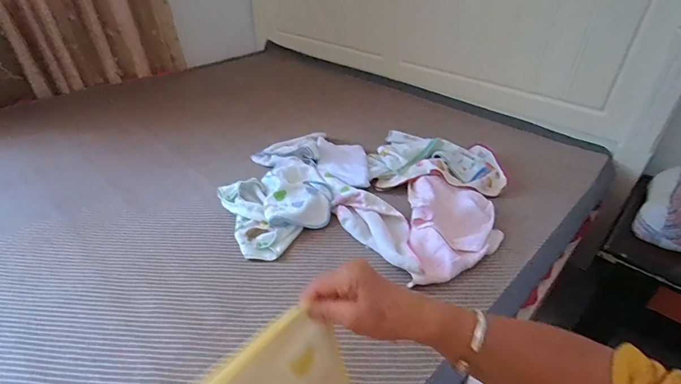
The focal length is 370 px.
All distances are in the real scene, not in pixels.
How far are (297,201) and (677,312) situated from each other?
1090 mm

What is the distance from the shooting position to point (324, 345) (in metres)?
0.39

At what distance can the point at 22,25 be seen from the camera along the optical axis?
1401mm

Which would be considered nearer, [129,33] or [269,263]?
[269,263]

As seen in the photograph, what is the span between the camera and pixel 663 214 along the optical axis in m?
0.88

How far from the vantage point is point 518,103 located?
4.256ft

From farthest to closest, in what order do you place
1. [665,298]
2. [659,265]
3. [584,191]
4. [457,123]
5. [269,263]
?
[457,123], [584,191], [665,298], [659,265], [269,263]

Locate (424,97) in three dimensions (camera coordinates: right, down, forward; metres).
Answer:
(0.349, -0.391, 1.521)

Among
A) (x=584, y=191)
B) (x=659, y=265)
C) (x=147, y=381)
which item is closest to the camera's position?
(x=147, y=381)

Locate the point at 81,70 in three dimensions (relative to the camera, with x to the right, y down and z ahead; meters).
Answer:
(-1.134, -0.532, 1.604)

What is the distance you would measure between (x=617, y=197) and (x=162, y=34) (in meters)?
2.03

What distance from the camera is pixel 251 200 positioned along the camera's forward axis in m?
0.93

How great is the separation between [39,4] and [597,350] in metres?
1.97

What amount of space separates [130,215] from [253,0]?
1647 millimetres

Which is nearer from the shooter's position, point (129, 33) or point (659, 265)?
point (659, 265)

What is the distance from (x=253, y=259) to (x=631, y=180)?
119.1 cm

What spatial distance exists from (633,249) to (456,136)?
0.67m

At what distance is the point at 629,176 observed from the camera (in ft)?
3.82

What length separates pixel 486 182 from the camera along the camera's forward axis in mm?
998

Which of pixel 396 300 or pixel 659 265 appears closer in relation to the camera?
pixel 396 300

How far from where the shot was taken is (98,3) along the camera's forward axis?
1558mm

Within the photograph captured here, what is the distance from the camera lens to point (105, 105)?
1412 millimetres

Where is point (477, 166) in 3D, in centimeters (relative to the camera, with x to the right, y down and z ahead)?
(39.4, -7.3, 105.6)
